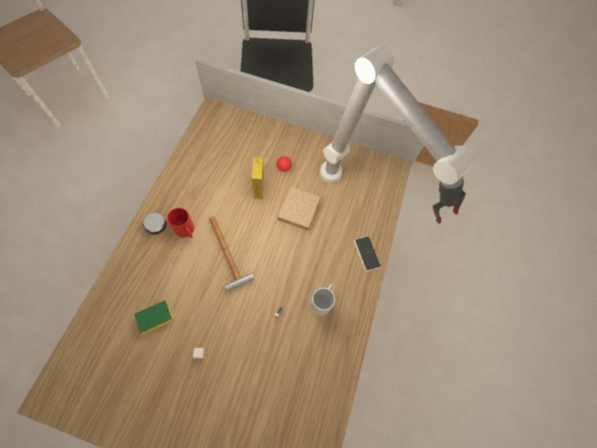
How far is pixel (311, 308) from me, looking through this camera? Reply in plain English.
The depth is 4.4 ft.
how far is the phone at (367, 253) from the mug at (322, 301) in real life
Reply in plain English.
approx 0.9 ft
From the camera, how far is the box at (298, 208)? Reply in plain English.
It's about 4.9 ft away.
What's the z-distance of the mug at (322, 301) from the camera? Reply in plain English.
4.5 ft, roughly.
How far does pixel (309, 14) lie from the point of view of this shot? Reply in plain English.
The camera is 7.0 ft from pixel (309, 14).
Give me the depth of the phone at (367, 253). Reply in plain English.
The camera is 4.8 ft from the phone at (367, 253).
From the camera's point of view, which is nearer: pixel (450, 385) or pixel (222, 329)? Reply in plain English.
Pretty sure it's pixel (222, 329).
Compare pixel (261, 198) with pixel (220, 435): which one is closer to the camera? Reply in plain English.
Closer: pixel (220, 435)
